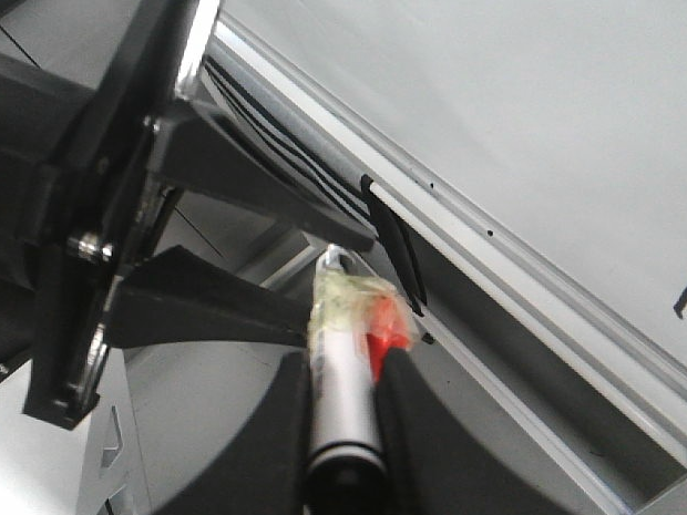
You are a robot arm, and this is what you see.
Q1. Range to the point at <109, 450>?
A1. 48.7 cm

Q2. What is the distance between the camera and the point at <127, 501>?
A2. 52.6 cm

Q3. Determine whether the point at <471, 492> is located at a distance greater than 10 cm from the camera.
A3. No

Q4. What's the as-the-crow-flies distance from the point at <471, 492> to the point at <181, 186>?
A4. 12.8 cm

